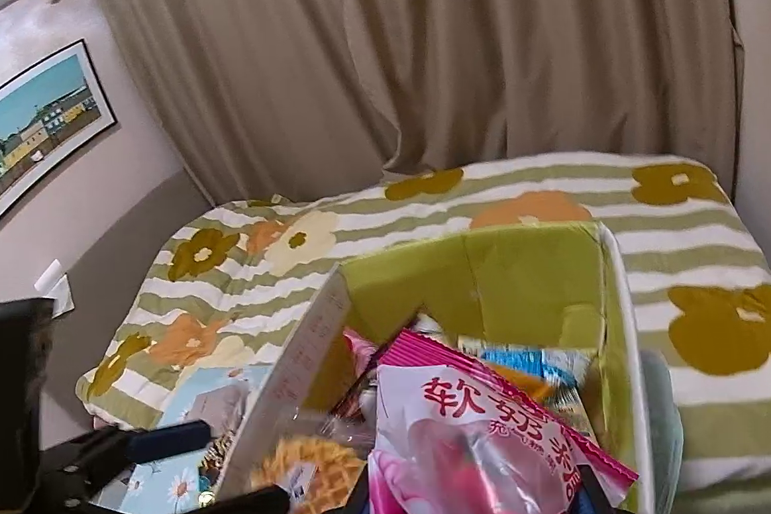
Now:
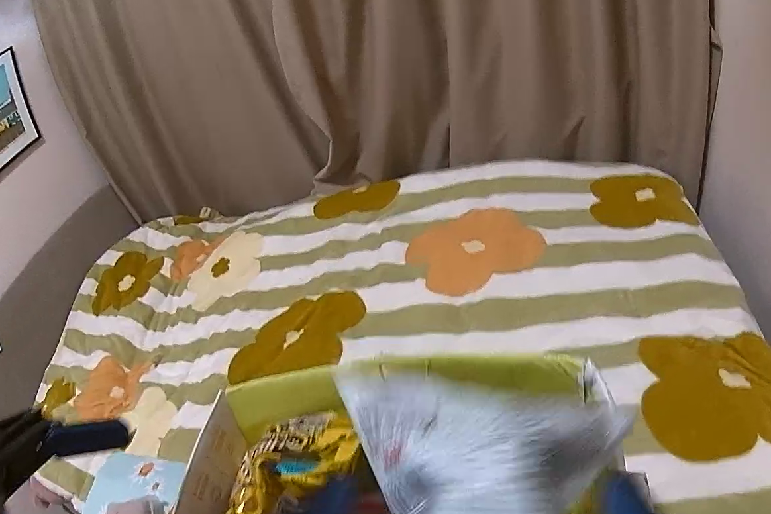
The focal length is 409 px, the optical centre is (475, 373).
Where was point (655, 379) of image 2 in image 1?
[681, 313]
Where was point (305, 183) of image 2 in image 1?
[374, 172]
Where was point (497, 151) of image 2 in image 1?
[550, 145]
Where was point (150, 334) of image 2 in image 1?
[227, 296]
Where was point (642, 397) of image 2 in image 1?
[669, 325]
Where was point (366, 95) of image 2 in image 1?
[431, 93]
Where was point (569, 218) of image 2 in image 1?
[613, 198]
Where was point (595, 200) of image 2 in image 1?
[636, 184]
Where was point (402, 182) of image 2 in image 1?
[465, 170]
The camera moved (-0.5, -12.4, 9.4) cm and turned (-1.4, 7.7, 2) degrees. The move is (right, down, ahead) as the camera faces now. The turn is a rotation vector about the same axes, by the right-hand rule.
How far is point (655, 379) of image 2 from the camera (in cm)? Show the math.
Match in image 1: (681, 313)
Lens distortion: too large to triangulate
Depth ≈ 51.5 cm
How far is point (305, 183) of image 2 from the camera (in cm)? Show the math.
Match in image 1: (374, 172)
Lens distortion: too large to triangulate
Depth ≈ 123.1 cm
